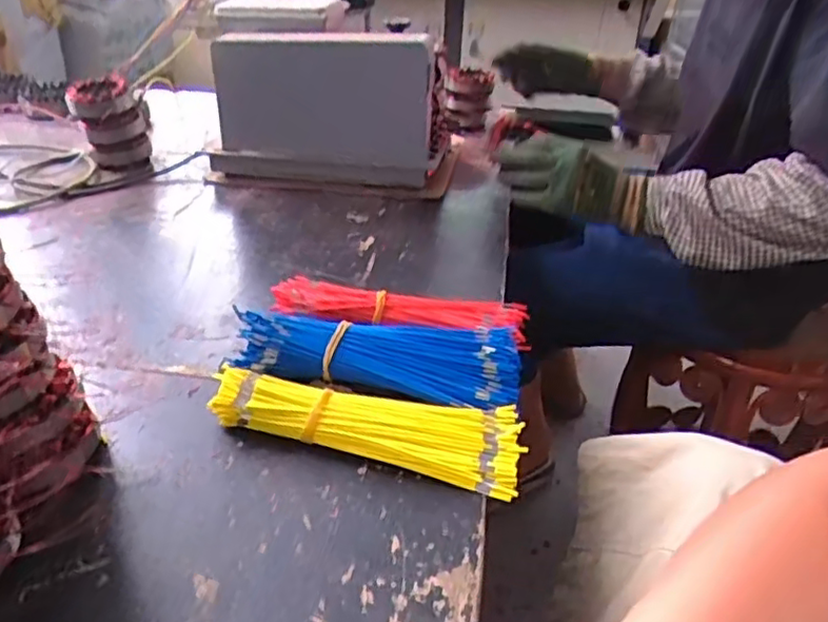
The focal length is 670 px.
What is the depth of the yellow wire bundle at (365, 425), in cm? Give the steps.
Opposite edges: (217, 376), (519, 457)
Real size ≈ 24.2 cm
Apparent size = √((519 - 217)² + (457 - 376)²) = 313 px
Depth = focal length × real size / apparent size = 670 × 24.2 / 313 = 51.8 cm
